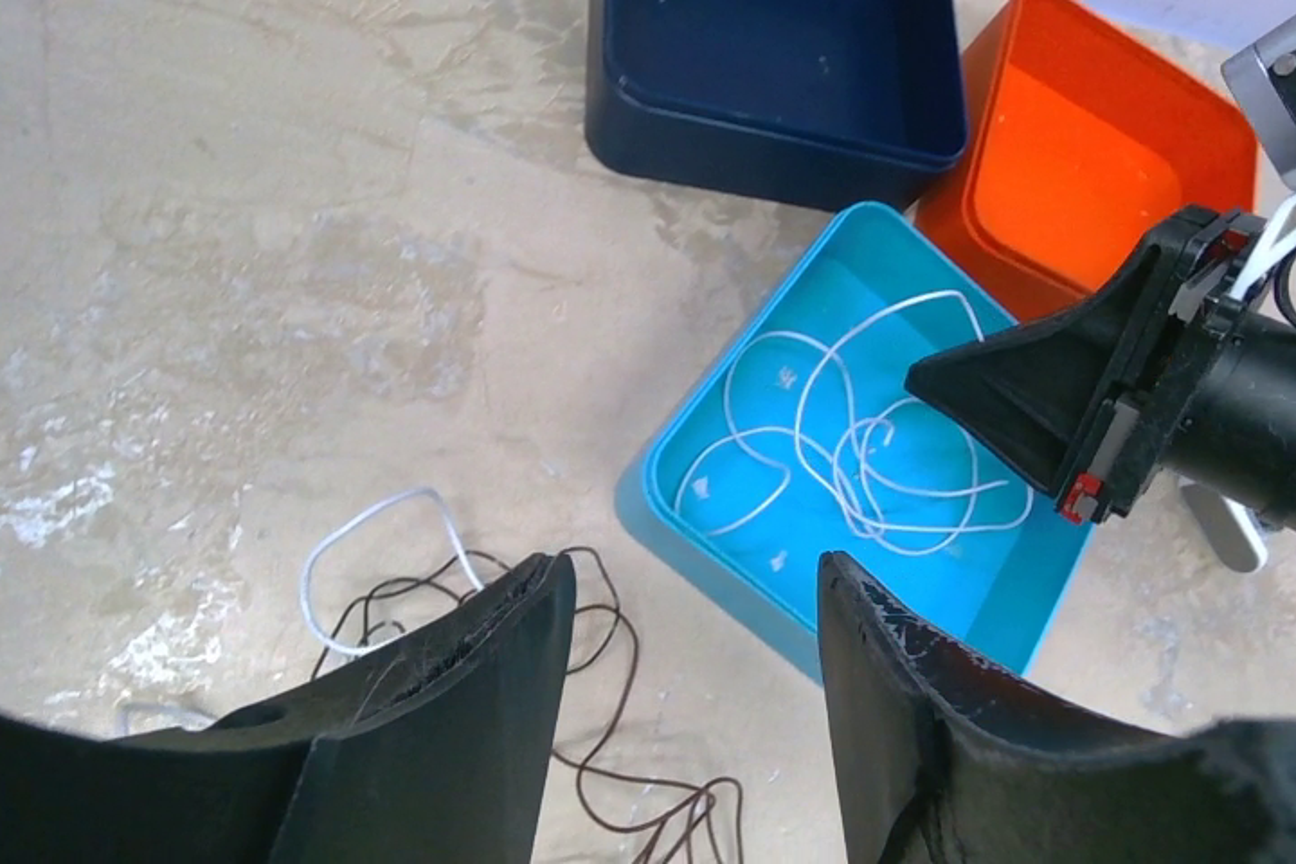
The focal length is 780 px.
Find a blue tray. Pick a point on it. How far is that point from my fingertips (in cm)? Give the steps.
Where the fingertips would meet: at (692, 570), depth ≈ 14.8 cm
Blue tray: at (782, 99), depth ≈ 42.5 cm
Ahead = object depth - fingertip depth = 42.5 - 14.8 = 27.7 cm
Right of the fingertips ≈ 3.5 cm
Down from the fingertips ≈ -21.2 cm
Straight-line distance = √(ahead² + right² + down²) = √(27.7² + 3.5² + (-21.2)²) = 35.1 cm
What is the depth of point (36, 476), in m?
0.275
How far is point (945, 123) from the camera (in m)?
0.404
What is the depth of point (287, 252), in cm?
32.1
